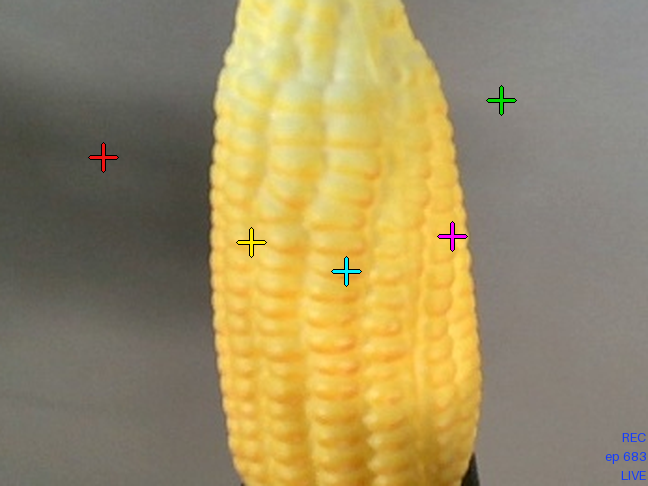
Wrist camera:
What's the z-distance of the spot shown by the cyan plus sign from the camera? Depth: 109 mm.
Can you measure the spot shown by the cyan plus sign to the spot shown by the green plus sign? About 243 mm apart.
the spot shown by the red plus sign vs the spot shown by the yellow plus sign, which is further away The more distant is the spot shown by the red plus sign.
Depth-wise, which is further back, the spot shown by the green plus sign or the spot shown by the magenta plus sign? The spot shown by the green plus sign, I'd say.
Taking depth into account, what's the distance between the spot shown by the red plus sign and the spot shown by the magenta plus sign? Looks like 318 mm.
